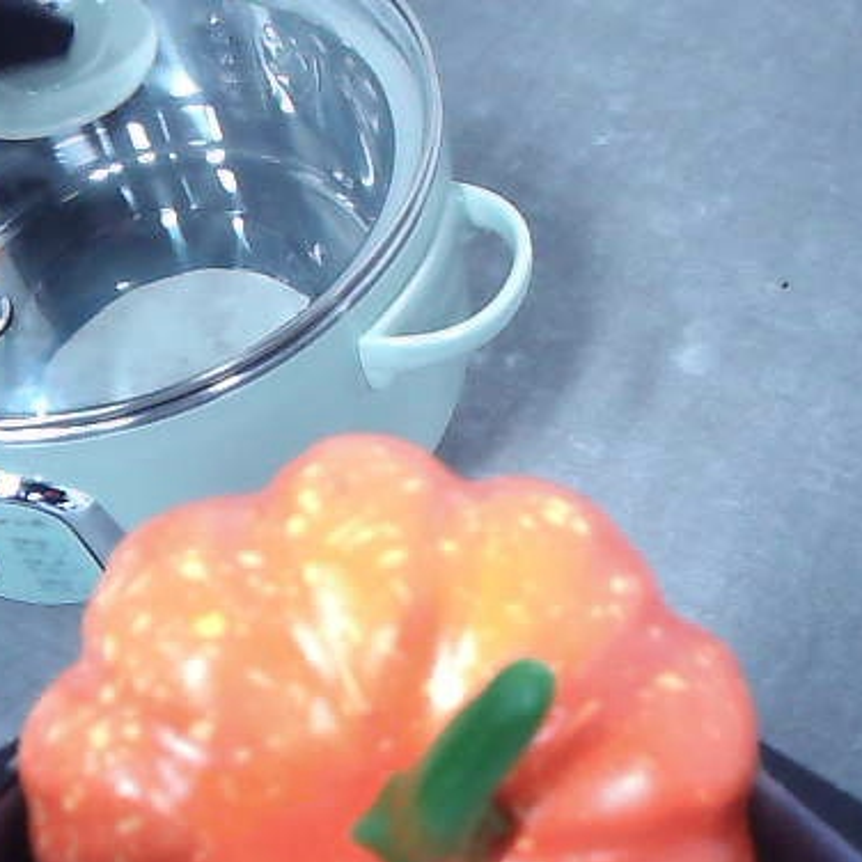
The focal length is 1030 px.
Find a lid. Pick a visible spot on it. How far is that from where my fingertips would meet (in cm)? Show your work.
Where the fingertips would meet: pixel (388, 746), depth ≈ 13.4 cm
Lid: pixel (79, 241), depth ≈ 46.8 cm
Ahead = object depth - fingertip depth = 46.8 - 13.4 = 33.4 cm
Right of the fingertips ≈ -14.0 cm
Down from the fingertips ≈ -16.4 cm
Straight-line distance = √(ahead² + right² + down²) = √(33.4² + (-14.0)² + (-16.4)²) = 39.8 cm
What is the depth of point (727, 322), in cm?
45.8
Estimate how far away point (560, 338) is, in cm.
46.4
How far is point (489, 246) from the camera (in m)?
0.493
